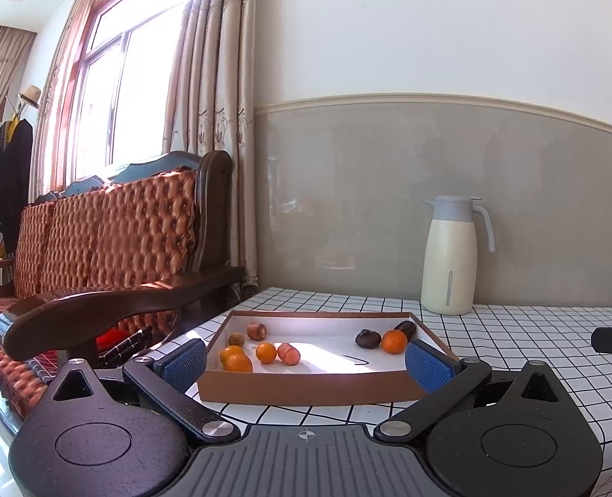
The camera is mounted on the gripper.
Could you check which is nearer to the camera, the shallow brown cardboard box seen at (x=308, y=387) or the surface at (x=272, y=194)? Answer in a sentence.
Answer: Between the surface at (x=272, y=194) and the shallow brown cardboard box seen at (x=308, y=387), the nearer to the camera turns out to be the shallow brown cardboard box seen at (x=308, y=387).
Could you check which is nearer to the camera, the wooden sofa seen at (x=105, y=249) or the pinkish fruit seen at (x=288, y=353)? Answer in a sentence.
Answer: Between the pinkish fruit seen at (x=288, y=353) and the wooden sofa seen at (x=105, y=249), the nearer to the camera turns out to be the pinkish fruit.
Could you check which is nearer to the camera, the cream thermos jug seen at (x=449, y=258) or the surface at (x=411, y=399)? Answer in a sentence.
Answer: Between the surface at (x=411, y=399) and the cream thermos jug seen at (x=449, y=258), the nearer to the camera turns out to be the surface at (x=411, y=399).
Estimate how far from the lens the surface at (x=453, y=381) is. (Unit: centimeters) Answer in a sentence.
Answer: The range from the camera to the surface at (x=453, y=381) is 7.7 cm.
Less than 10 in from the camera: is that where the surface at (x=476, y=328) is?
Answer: No.
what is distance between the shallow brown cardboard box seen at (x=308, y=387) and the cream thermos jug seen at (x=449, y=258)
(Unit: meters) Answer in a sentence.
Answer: Going straight from the shallow brown cardboard box seen at (x=308, y=387) to the cream thermos jug seen at (x=449, y=258) covers 0.455 m.
